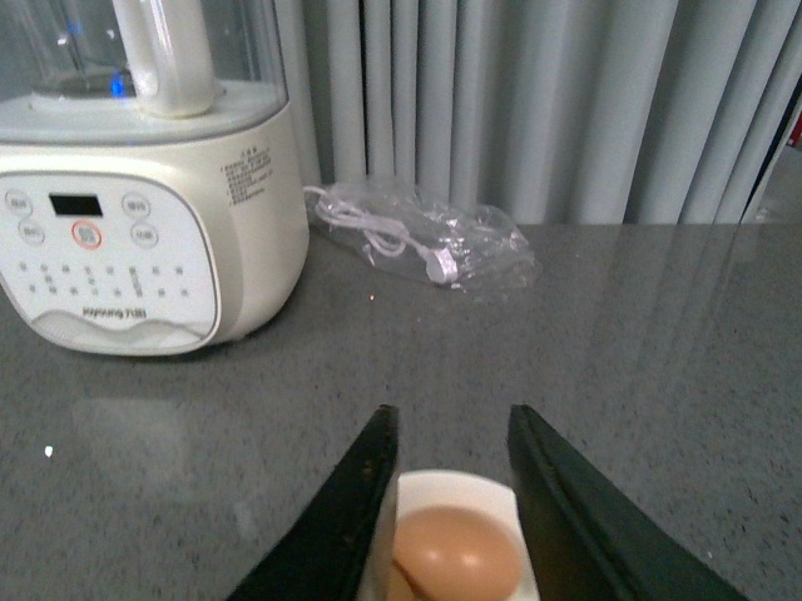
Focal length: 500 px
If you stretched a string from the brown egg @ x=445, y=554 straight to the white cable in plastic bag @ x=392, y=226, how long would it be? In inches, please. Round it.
14 inches

